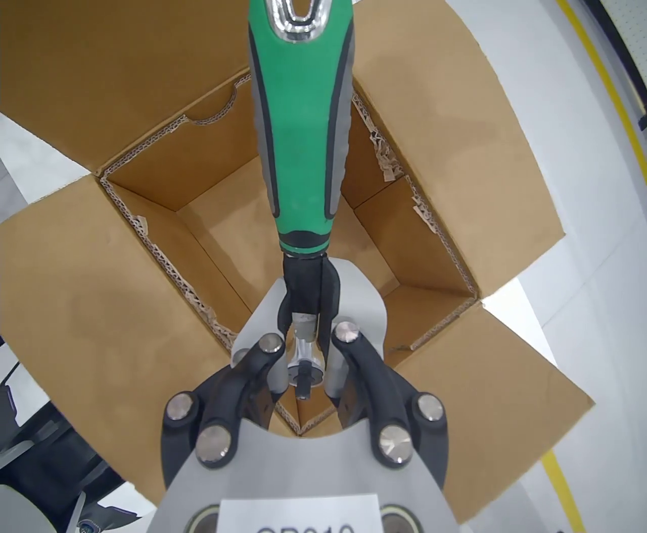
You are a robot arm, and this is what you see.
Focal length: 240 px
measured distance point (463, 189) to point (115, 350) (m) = 0.343
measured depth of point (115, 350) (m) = 0.190
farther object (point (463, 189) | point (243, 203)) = point (243, 203)
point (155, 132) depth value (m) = 0.198
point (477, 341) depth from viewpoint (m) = 0.241
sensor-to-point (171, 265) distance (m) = 0.219
